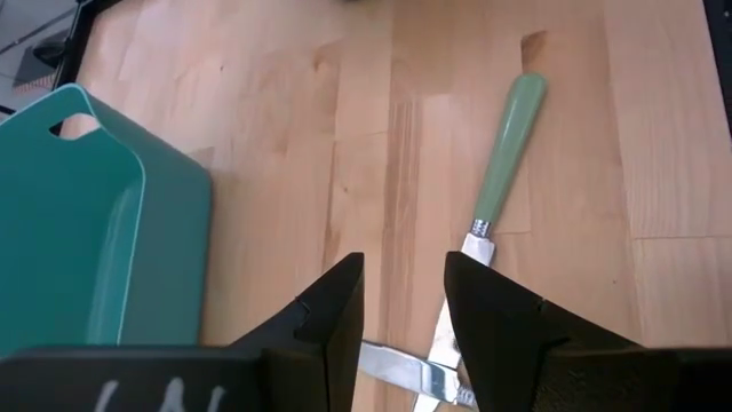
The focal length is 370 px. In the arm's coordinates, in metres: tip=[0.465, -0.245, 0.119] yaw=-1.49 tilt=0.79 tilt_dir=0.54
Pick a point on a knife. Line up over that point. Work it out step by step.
Knife: pixel (501, 160)
Where the gripper would land: (474, 307)
Gap right in the picture: about 0.026 m
Gap up in the picture: about 0.086 m
Picture right, in the arm's axes = (cos(yaw), sin(yaw)) = (cos(-1.49), sin(-1.49)) = (0.081, -0.997)
Picture up, in the arm's axes = (-sin(yaw), cos(yaw)) = (0.997, 0.081)
Move = gap right * picture right + gap up * picture up = 0.026 * (0.081, -0.997) + 0.086 * (0.997, 0.081) = (0.088, -0.019) m
Goal = tip + move = (0.465, -0.245) + (0.088, -0.019) = (0.553, -0.264) m
Length of the move = sqrt(0.088^2 + (-0.019)^2) = 0.090 m
Lined up already (within 0.02 m)? 0.090 >= 0.02, so no
